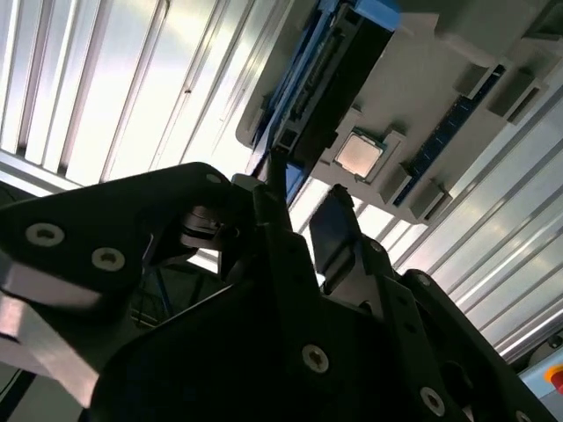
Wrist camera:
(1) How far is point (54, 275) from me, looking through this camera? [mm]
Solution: 63 millimeters
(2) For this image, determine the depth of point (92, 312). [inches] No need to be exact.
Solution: 3 inches
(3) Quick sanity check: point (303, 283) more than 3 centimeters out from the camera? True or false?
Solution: true
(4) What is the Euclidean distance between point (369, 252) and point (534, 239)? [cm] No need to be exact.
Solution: 35 centimeters
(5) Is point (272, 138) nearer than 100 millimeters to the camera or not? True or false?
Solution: false
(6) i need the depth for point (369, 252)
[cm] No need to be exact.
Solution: 12 centimeters
